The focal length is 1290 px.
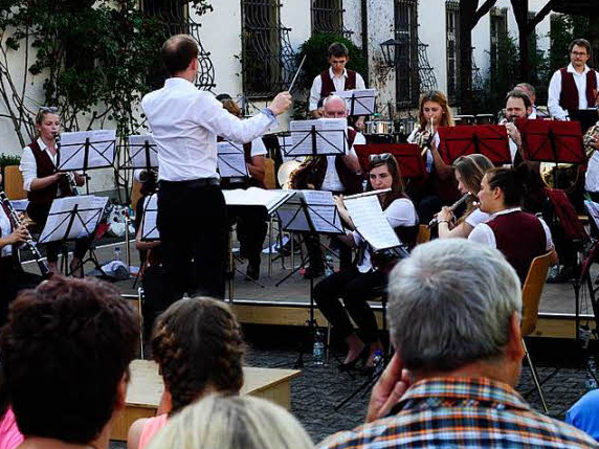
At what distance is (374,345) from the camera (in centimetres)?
899

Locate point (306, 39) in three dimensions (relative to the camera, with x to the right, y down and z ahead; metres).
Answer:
(0.11, -3.06, 21.16)

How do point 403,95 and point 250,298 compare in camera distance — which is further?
point 403,95

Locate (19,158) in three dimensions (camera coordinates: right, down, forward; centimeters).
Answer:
(-321, -76, 1476)

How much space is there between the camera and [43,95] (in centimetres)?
1523

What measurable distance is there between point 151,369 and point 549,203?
360cm

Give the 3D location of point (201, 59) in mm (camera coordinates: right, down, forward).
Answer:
(-1396, -2359, 18305)

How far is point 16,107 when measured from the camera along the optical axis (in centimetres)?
1485

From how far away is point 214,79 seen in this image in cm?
1855

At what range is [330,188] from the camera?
1165 centimetres

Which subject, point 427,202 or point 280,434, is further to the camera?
point 427,202

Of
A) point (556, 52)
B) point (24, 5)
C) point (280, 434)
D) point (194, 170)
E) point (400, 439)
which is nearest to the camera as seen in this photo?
point (280, 434)

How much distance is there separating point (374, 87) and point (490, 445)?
2128 centimetres

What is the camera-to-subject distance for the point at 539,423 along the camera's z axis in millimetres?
2326

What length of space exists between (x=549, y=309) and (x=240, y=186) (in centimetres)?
351

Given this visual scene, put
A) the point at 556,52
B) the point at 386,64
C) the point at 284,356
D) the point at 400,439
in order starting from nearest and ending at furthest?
the point at 400,439
the point at 284,356
the point at 386,64
the point at 556,52

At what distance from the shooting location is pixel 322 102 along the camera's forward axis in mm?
13957

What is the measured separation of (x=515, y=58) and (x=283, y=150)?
1926 centimetres

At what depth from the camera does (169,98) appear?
796cm

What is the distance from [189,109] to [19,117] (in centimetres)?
742

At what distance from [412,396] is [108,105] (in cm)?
1377

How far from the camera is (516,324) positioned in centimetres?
256
